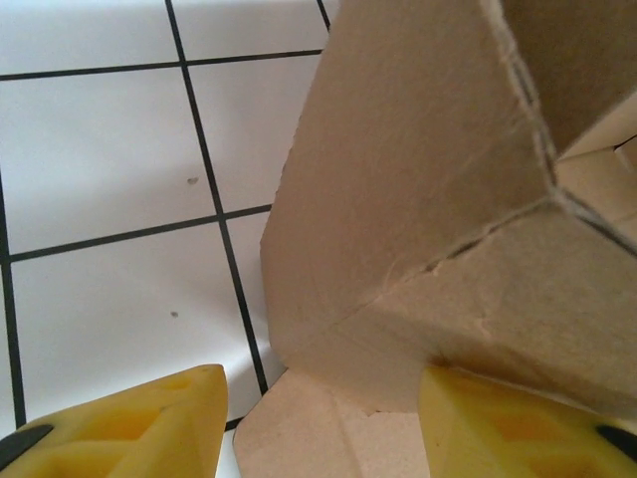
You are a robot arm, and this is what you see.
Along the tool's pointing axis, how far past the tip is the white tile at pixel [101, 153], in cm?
The approach depth from the fingertips to the white tile at pixel [101, 153] is about 13.4cm.
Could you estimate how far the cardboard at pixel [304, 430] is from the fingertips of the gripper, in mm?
From the end effector fingertips to the cardboard at pixel [304, 430] it is 105mm.
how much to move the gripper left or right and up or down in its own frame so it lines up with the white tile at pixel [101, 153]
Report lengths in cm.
In the gripper's own frame, pointing the fingers straight at the white tile at pixel [101, 153] calls for a shift of 11.5cm to the left and 2.2cm up.
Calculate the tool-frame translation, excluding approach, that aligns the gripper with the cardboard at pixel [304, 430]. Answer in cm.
The sideways and vertical offset from the gripper's axis to the cardboard at pixel [304, 430] is 0.8cm to the left and 8.9cm down.
